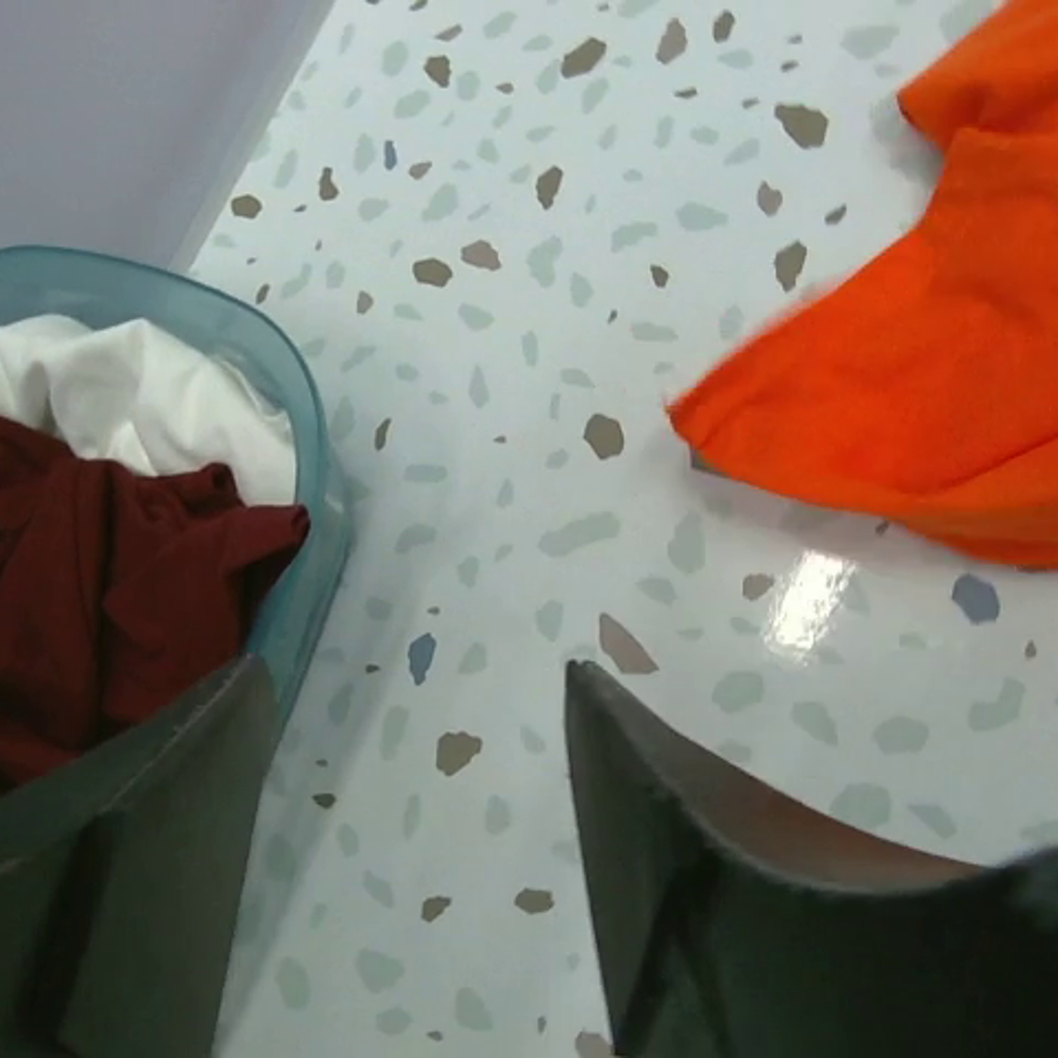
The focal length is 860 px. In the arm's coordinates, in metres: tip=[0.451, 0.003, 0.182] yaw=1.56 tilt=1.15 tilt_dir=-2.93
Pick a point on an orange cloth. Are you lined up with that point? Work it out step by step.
Orange cloth: at (962, 395)
Spot straight below the gripper: (644, 720)
Error right in the image ≈ 0.109 m
Error up in the image ≈ 0.098 m
Image right, in the arm's axes = (cos(yaw), sin(yaw)) = (cos(1.56), sin(1.56)) = (0.011, 1.000)
Image up, in the arm's axes = (-sin(yaw), cos(yaw)) = (-1.000, 0.011)
Move = error right × image right + error up × image up = 0.109 × (0.011, 1.000) + 0.098 × (-1.000, 0.011) = (-0.097, 0.110) m
New position = tip + move = (0.451, 0.003) + (-0.097, 0.110) = (0.354, 0.113) m
Length of the move = √((-0.097)² + 0.110²) = 0.147 m
Lined up (within 0.02 m)? 0.147 ≥ 0.02, so no
